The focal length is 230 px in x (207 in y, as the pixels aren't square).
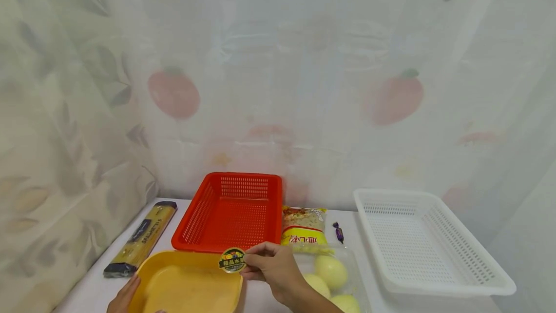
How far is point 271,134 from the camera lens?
0.760m

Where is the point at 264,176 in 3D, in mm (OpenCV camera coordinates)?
(-48, 83, 826)

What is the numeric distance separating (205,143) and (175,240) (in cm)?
35.1

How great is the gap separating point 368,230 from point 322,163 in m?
0.260

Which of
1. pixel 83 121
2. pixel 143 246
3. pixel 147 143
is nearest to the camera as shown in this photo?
pixel 83 121

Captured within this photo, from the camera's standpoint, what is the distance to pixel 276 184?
31.04 inches

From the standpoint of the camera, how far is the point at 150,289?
53.3 cm

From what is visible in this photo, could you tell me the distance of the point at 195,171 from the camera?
834mm

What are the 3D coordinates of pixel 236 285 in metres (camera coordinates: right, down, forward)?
(-0.105, 0.358, 0.561)

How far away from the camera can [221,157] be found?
0.804m

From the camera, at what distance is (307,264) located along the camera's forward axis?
0.574 meters

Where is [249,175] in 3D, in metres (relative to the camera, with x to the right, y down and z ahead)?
(-0.103, 0.078, 0.827)

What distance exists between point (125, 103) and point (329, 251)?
2.355ft

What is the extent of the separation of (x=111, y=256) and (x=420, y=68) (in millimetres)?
989

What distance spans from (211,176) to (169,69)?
1.291ft

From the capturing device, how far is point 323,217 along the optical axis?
2.403 ft

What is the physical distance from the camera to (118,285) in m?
0.564

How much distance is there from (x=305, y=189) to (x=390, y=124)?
1.191 feet

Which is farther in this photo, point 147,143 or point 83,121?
point 147,143

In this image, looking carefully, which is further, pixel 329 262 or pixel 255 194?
pixel 255 194

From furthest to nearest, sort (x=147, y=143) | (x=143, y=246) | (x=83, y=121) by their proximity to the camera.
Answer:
1. (x=147, y=143)
2. (x=143, y=246)
3. (x=83, y=121)

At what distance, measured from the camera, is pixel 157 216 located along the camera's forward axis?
2.397ft

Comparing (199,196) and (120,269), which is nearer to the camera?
(120,269)
